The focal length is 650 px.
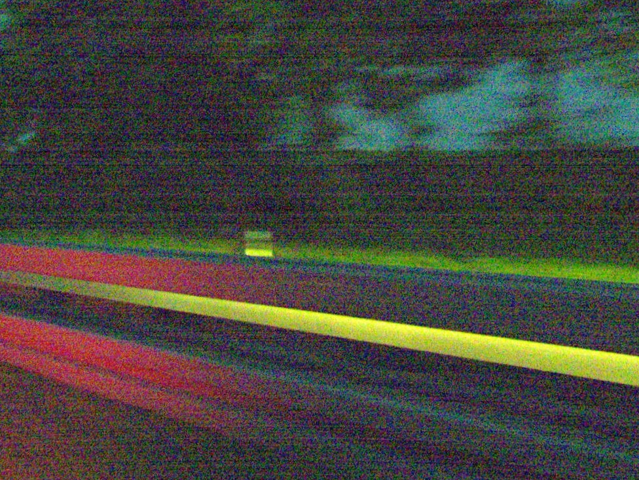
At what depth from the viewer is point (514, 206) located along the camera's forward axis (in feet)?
56.3

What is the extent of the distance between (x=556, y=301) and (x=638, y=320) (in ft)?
7.95

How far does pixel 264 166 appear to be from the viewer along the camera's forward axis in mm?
21605

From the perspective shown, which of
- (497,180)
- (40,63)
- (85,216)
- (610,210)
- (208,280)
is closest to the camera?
(208,280)

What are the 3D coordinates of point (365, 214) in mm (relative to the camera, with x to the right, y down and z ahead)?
(1316, -747, 19420)

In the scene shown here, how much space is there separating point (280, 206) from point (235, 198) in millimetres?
1702

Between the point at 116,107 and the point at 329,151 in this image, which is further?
the point at 116,107

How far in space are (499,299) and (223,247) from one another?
12214 mm

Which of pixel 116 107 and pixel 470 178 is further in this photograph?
pixel 116 107

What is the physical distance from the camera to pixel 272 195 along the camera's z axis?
71.4 feet

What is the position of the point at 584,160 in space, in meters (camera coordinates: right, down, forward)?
(6.42, -1.90, 16.33)

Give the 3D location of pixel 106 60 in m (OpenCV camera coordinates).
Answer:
(-8.21, -6.69, 24.19)

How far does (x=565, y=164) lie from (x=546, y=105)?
1.92m

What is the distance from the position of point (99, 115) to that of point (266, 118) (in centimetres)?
845

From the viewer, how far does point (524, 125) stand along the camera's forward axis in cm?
1701

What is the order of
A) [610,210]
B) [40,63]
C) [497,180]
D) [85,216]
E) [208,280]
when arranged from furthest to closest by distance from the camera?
[85,216]
[40,63]
[497,180]
[610,210]
[208,280]

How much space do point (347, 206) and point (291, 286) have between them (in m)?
6.50

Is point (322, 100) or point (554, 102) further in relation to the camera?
point (322, 100)

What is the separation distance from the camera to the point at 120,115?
92.5 feet

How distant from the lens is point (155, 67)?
76.9 feet

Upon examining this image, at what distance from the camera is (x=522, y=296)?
1324 cm

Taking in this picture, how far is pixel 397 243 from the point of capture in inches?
719

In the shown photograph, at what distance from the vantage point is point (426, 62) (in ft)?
59.5
